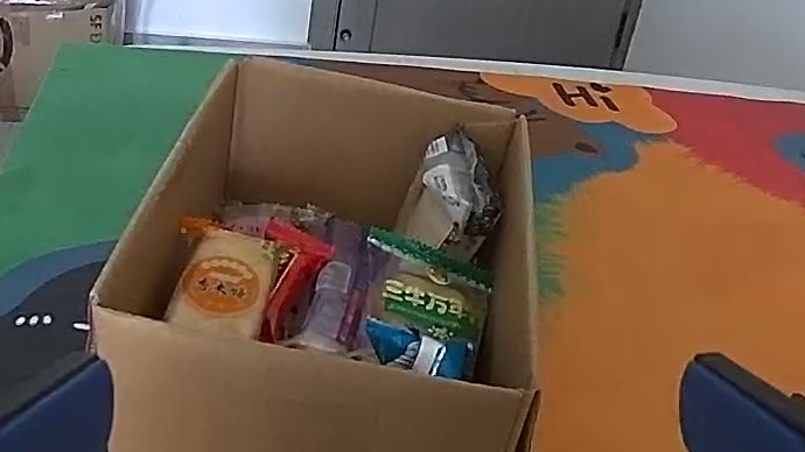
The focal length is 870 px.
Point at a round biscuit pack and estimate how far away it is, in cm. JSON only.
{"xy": [221, 284], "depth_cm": 34.3}
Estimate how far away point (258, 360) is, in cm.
27.4
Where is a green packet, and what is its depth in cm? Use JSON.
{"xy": [425, 295], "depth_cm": 36.5}
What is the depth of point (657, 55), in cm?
214.6
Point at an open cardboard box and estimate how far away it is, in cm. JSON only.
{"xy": [292, 401], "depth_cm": 28.2}
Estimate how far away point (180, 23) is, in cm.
211.6
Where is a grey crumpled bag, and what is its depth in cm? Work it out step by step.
Location: (453, 178)
Opposite edges: (416, 176), (498, 210)
Span in pixels = √((498 - 416)² + (210 - 176)²) = 89 px
Actual span ≈ 4.3 cm
Distance from the camera = focal length × actual span / span in pixels = 870 × 4.3 / 89 = 42.0 cm
